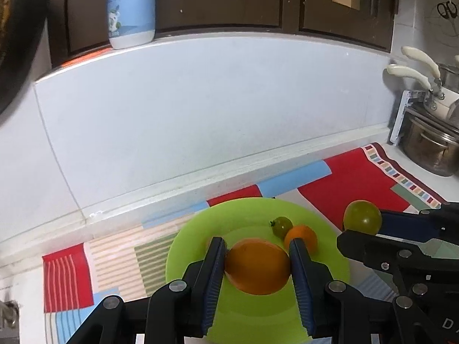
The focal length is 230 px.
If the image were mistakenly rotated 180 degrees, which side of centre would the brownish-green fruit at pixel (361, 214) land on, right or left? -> Left.
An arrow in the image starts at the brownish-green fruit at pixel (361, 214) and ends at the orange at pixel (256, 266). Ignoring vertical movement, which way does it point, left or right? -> Left.
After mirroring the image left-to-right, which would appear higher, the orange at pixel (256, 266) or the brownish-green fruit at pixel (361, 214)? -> The brownish-green fruit.
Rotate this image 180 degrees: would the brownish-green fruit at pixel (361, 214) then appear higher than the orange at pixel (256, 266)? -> No.
